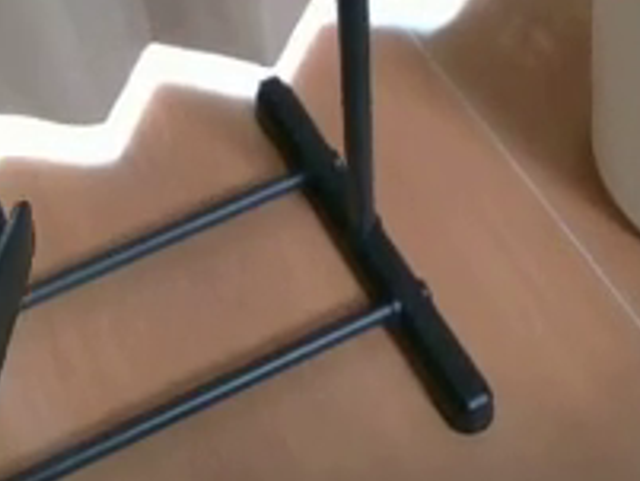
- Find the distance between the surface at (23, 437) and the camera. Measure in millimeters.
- I'd estimate 848 mm.
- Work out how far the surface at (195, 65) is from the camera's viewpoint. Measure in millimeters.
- Maybe 1057 mm.
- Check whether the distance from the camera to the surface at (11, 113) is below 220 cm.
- yes
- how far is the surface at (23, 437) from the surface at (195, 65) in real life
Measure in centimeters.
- Roughly 41.5 cm in a straight line.
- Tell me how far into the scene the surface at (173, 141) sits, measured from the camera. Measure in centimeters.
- 102.3 cm, roughly.
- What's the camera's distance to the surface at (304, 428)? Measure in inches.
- 33.1 in or so.
